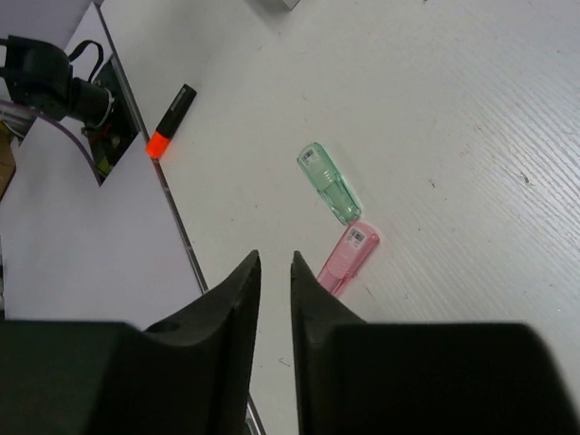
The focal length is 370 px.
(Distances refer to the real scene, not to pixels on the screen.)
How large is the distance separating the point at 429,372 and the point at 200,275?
0.407 metres

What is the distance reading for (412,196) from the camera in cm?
29.2

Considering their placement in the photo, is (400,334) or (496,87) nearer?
(400,334)

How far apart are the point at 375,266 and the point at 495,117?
5.57 inches

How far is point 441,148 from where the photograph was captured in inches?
11.22

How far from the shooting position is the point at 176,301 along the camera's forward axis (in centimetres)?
43.1

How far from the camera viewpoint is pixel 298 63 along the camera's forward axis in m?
0.387

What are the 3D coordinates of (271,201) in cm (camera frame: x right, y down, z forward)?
(-1.9, -1.6, 37.5)

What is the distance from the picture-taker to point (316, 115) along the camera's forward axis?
36.2cm

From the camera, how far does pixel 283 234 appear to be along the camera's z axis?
1.177ft

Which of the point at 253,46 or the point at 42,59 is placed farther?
the point at 42,59

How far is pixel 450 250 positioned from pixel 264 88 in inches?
10.32

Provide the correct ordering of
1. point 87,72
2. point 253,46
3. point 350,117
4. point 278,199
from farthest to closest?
point 87,72 > point 253,46 > point 278,199 > point 350,117

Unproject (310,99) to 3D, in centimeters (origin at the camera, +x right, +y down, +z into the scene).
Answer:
(2.0, -11.7, 36.9)

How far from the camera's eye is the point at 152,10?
0.595 metres

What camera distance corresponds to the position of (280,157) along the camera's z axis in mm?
379

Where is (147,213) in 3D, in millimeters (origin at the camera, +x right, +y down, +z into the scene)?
(-191, -5, 497)

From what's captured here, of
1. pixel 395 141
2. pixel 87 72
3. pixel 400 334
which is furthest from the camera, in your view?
pixel 87 72

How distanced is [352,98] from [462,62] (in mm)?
95

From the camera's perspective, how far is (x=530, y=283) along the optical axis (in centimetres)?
23.6

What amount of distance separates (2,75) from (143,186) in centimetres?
21.4

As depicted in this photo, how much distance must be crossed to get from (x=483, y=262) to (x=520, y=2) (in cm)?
19.4
